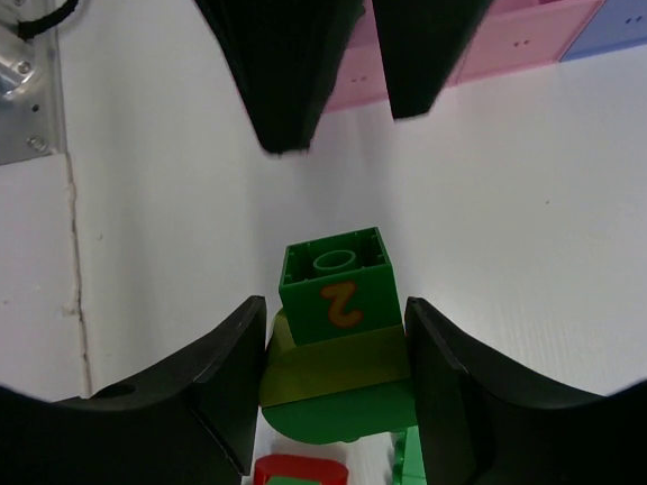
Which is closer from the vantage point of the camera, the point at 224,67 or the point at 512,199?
the point at 512,199

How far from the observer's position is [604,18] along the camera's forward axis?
0.267 metres

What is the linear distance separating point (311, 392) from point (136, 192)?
0.276 m

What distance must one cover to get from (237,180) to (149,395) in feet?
0.915

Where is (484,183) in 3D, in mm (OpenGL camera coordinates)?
(117, 43, -314)

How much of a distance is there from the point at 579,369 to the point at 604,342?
26mm

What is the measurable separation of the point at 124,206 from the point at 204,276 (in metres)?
0.087

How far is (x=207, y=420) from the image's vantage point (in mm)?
77

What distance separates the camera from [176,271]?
0.337 metres

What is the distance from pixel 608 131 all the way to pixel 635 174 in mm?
36

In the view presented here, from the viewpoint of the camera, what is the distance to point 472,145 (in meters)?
0.319

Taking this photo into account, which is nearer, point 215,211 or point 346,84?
point 346,84

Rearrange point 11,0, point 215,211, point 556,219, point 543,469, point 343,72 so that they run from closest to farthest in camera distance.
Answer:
point 543,469 < point 343,72 < point 556,219 < point 215,211 < point 11,0

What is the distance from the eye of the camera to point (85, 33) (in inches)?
14.69

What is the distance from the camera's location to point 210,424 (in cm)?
7.8

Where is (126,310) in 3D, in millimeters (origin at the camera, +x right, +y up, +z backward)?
(-148, -51, -339)

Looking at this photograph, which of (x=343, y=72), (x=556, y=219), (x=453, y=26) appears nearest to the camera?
(x=453, y=26)

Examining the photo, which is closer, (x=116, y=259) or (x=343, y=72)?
(x=343, y=72)

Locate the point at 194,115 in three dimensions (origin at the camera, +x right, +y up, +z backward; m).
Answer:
(-0.101, 0.100, -0.351)

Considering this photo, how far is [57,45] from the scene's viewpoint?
37.4 cm

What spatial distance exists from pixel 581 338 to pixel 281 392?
0.252m

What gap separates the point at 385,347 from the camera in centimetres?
12.5

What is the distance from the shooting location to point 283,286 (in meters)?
0.119
